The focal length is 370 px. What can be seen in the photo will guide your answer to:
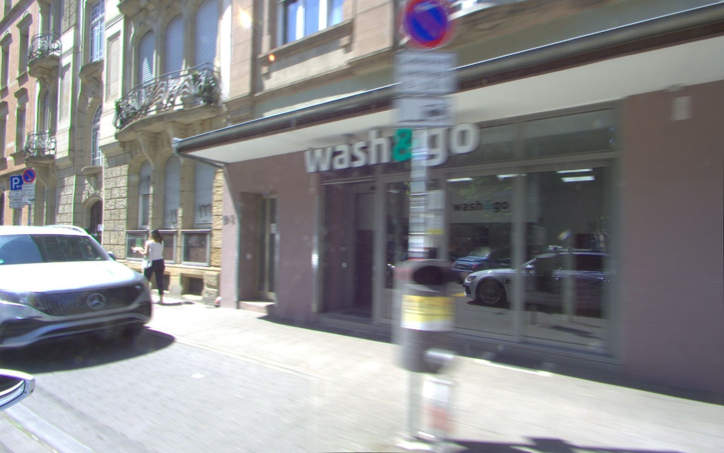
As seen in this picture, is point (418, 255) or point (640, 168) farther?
point (418, 255)

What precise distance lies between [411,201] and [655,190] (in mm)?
3063

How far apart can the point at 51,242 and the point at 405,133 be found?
679 cm

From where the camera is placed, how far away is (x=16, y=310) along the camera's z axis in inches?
173

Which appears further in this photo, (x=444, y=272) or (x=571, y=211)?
(x=571, y=211)

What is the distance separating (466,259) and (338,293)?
3.17 metres

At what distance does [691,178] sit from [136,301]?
7.15 metres

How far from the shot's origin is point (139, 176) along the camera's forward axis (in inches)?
435

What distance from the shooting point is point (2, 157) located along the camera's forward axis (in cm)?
1862

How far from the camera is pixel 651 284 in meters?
3.89

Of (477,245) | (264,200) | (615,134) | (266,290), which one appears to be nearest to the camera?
(615,134)

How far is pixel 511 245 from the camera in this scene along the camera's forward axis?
9.29m

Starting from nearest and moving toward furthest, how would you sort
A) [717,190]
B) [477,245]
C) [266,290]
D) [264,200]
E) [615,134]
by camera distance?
1. [717,190]
2. [615,134]
3. [266,290]
4. [264,200]
5. [477,245]

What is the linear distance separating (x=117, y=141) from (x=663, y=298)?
13024 mm

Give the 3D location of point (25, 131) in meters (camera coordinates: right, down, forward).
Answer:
(-15.65, -4.57, 17.21)

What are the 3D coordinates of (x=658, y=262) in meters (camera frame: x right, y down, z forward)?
(3.10, 0.29, 3.87)

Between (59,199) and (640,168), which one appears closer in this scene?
(640,168)

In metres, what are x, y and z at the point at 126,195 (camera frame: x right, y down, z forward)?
(-7.03, -1.09, 11.03)

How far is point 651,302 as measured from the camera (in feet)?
12.8

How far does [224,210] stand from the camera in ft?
26.3

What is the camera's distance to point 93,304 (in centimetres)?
494

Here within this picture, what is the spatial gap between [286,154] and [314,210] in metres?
1.20

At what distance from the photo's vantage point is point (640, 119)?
4004mm
